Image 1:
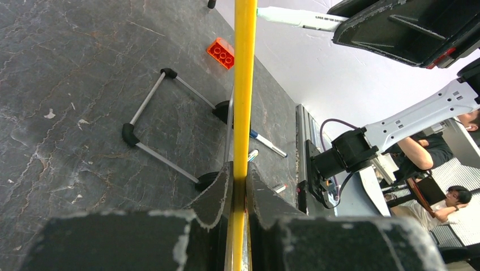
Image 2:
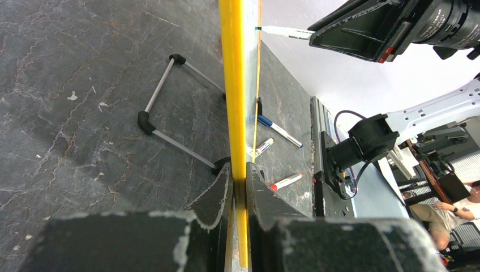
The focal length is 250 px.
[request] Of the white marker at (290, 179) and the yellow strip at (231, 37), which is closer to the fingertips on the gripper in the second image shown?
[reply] the yellow strip
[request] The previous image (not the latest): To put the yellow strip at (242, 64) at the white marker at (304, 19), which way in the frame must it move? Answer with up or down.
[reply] up
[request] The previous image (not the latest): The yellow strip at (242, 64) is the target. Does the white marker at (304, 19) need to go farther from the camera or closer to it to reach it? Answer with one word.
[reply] closer
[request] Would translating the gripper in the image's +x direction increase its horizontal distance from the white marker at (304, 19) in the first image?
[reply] no
